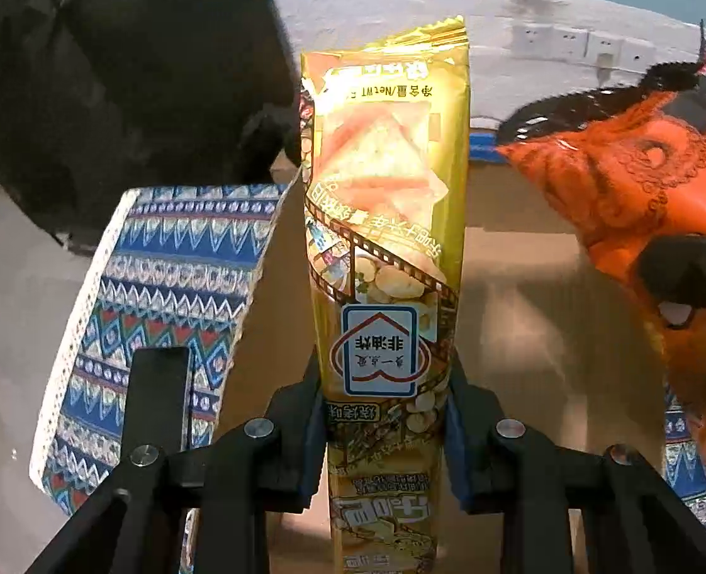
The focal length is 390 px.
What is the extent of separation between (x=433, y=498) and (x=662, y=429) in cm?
12.7

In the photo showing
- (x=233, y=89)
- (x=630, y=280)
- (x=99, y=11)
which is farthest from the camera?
(x=233, y=89)

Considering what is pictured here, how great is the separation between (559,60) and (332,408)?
2.871 feet

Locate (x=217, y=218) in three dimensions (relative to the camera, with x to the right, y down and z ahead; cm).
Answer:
(-14.6, -7.1, 39.2)

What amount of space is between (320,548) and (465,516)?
0.11m

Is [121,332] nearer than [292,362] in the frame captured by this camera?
No

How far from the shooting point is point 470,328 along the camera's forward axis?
0.975 ft

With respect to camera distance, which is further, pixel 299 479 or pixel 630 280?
pixel 630 280

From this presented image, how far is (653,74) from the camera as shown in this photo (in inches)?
3.35

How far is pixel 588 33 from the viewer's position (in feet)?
1.84

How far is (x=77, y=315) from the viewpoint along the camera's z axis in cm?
37.4

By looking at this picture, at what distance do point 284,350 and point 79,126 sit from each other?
0.43 m

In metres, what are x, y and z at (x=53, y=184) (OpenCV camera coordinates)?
(-0.489, -0.150, 0.470)

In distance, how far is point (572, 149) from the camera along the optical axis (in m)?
0.10

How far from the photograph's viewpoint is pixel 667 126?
3.04 inches

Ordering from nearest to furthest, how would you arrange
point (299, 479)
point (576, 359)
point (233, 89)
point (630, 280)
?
point (299, 479), point (630, 280), point (576, 359), point (233, 89)

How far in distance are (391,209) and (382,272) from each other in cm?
1.4

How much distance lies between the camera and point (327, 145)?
0.269ft

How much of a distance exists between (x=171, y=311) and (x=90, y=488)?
8.31 inches

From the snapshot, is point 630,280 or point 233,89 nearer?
point 630,280

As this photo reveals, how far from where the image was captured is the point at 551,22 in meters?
0.57

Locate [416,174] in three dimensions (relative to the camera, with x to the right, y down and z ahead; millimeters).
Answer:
(14, -24, 80)

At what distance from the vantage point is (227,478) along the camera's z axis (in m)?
0.07
